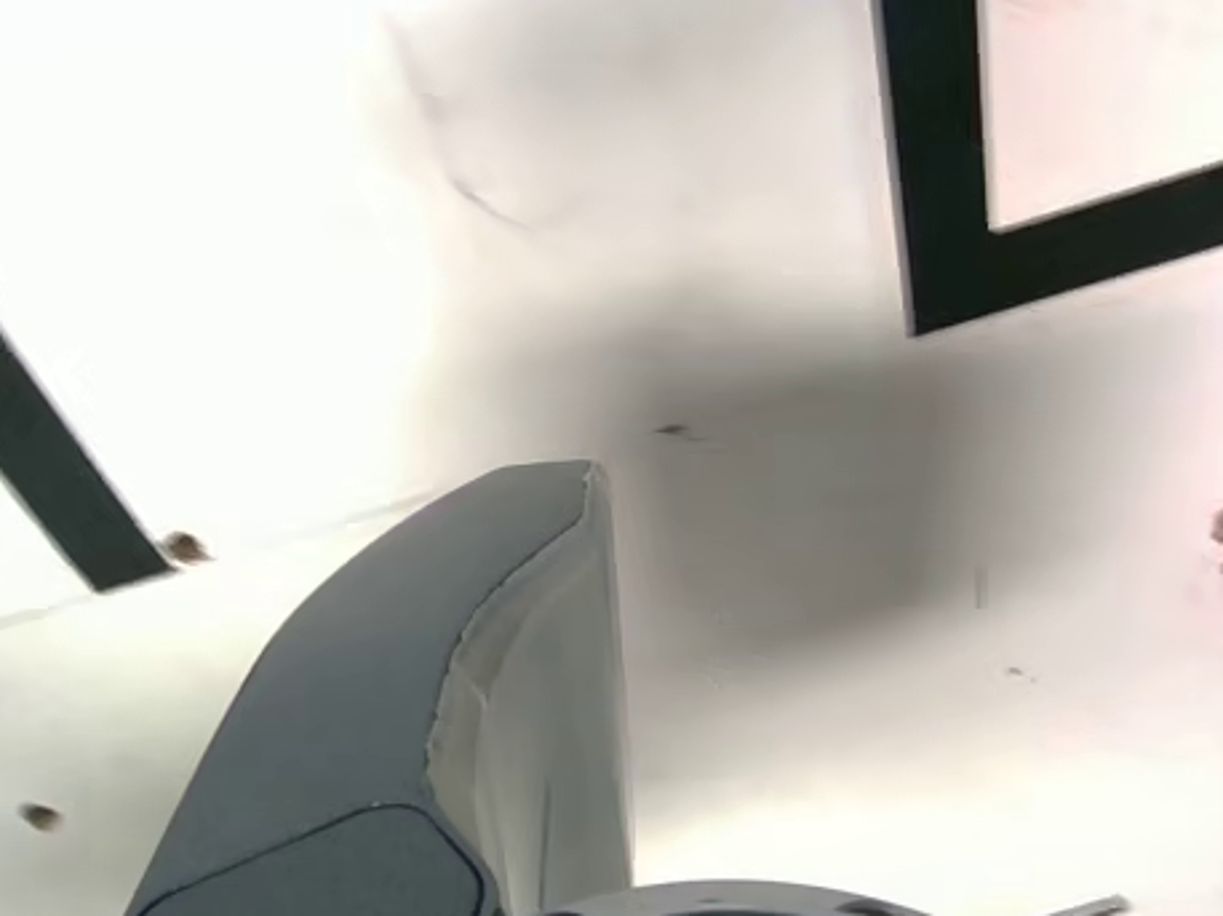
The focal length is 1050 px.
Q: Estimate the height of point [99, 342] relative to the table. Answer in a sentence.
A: Its height is 0.0 cm.
